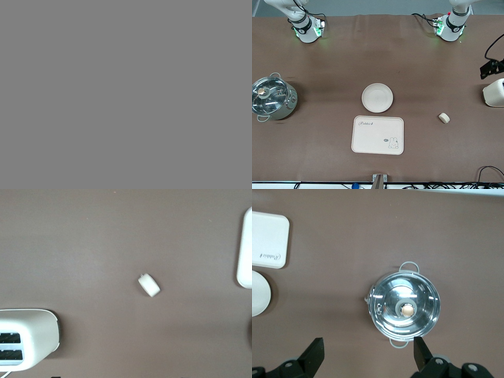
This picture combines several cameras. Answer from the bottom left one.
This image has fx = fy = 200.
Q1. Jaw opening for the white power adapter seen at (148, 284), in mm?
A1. Approx. 39 millimetres

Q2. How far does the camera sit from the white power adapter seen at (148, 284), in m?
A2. Approx. 0.558 metres

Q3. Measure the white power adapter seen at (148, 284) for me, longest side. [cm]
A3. Approx. 6.9 centimetres

